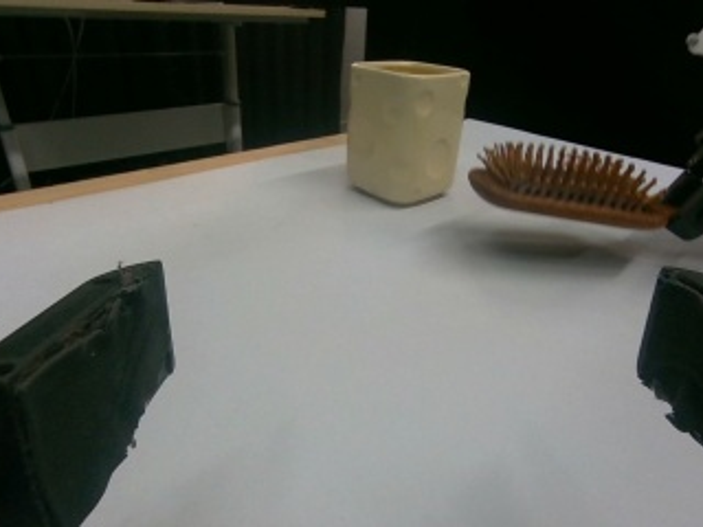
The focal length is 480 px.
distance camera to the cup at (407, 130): 38 centimetres
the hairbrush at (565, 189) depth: 31 centimetres
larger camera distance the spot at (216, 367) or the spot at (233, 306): the spot at (233, 306)
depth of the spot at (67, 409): 6 centimetres
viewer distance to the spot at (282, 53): 218 centimetres
